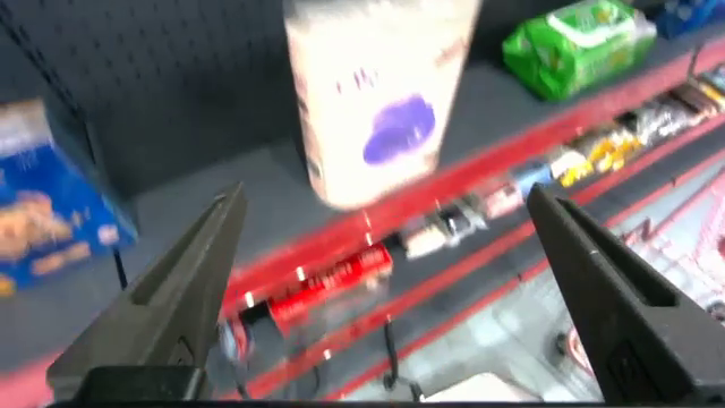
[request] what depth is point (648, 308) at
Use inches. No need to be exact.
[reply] 3 in
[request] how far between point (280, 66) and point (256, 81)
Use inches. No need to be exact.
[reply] 2 in
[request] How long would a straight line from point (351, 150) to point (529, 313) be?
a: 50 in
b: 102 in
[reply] a: 50 in
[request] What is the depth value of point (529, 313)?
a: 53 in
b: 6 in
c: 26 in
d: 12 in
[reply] a: 53 in
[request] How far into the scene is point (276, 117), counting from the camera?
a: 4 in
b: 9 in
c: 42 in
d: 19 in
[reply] d: 19 in
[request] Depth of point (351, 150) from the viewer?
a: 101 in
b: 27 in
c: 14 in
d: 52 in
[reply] c: 14 in
